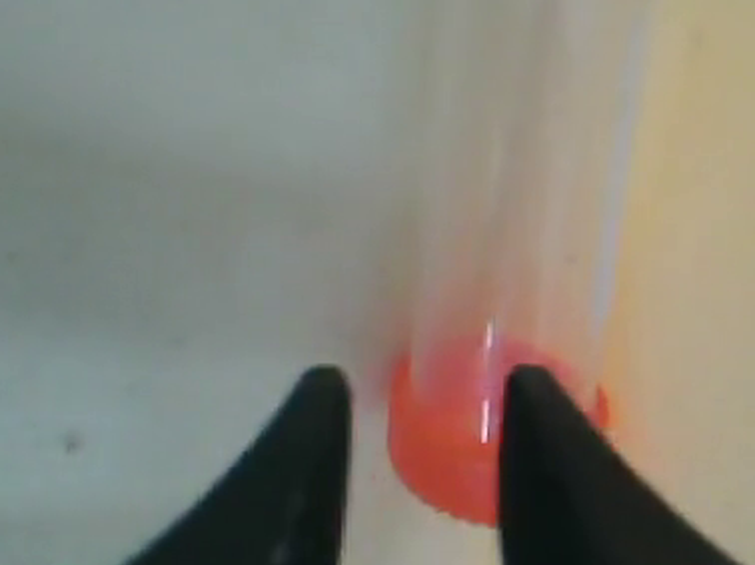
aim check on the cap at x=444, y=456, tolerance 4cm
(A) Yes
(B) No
A
